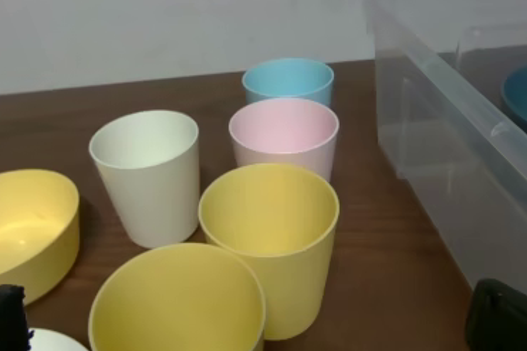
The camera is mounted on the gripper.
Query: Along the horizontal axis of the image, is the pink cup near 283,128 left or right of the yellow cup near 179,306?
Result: right
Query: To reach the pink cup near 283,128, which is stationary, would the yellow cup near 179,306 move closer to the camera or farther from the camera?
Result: farther
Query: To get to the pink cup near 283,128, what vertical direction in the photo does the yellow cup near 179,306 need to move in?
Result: up
